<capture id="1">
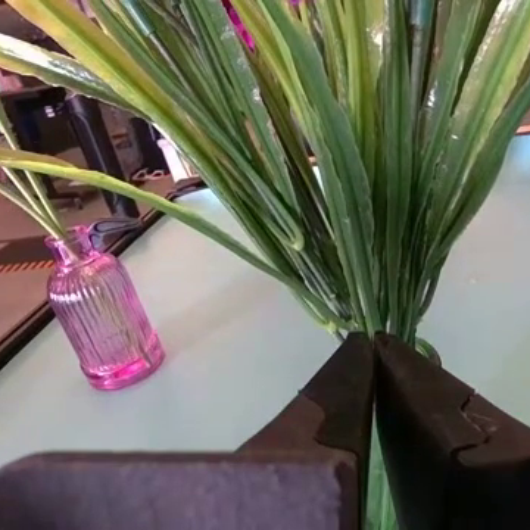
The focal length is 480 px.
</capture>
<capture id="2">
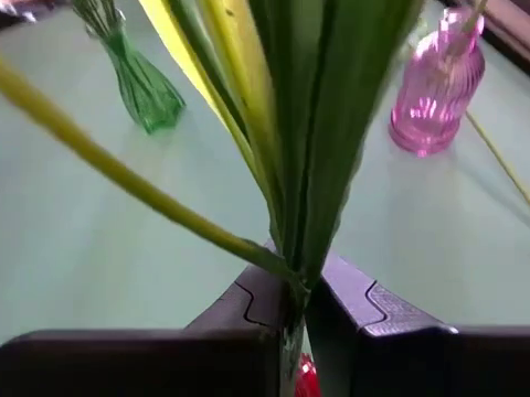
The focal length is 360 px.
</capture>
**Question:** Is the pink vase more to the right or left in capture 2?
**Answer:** Right

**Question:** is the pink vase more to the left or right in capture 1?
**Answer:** Left

